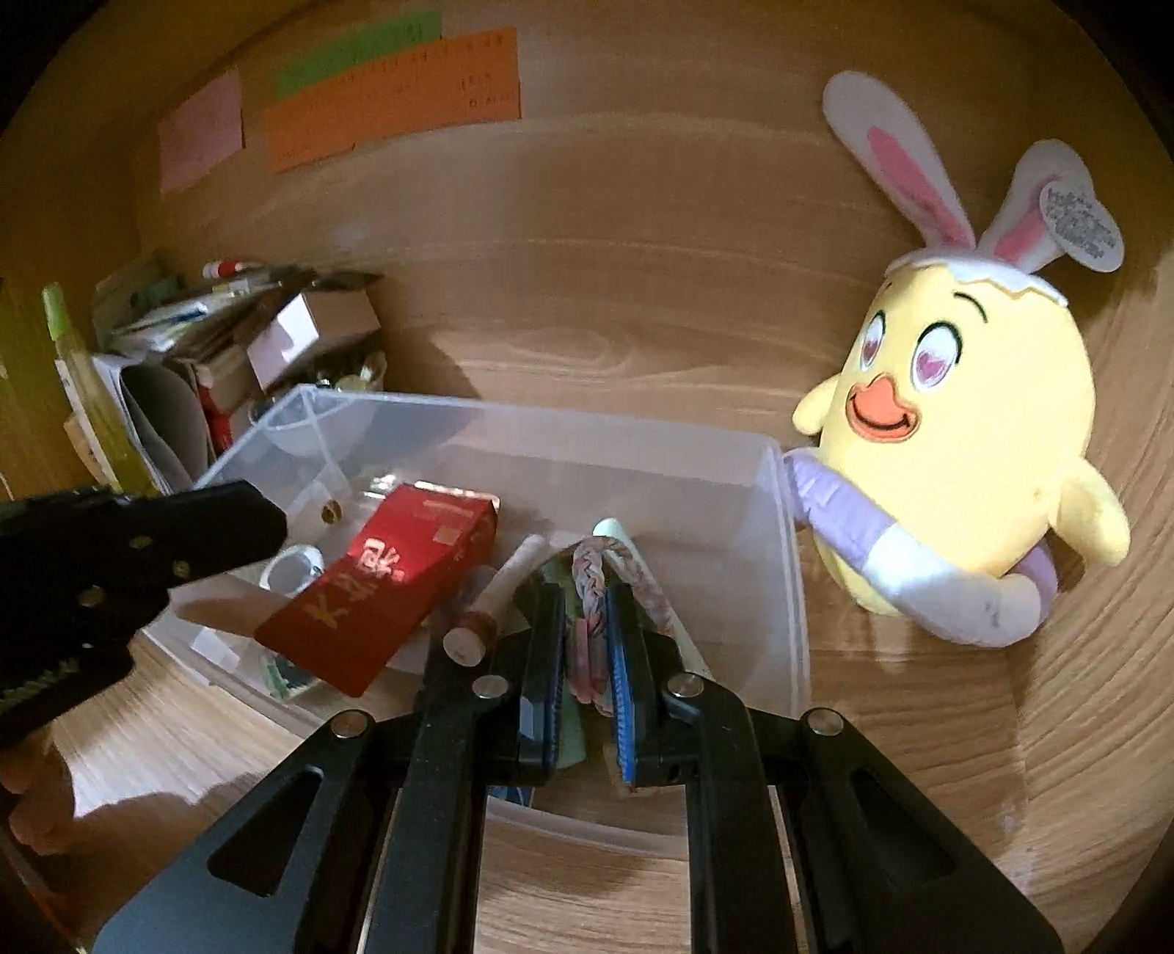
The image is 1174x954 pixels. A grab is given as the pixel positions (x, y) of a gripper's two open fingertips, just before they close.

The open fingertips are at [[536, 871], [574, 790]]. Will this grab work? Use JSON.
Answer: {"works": true}

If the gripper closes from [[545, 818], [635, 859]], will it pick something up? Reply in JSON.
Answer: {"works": false, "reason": "too_narrow"}

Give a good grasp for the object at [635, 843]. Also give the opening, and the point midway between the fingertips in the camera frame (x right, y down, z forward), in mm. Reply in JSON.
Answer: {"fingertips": [[577, 884], [602, 795]], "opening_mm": 29, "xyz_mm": [3, 98, 98]}

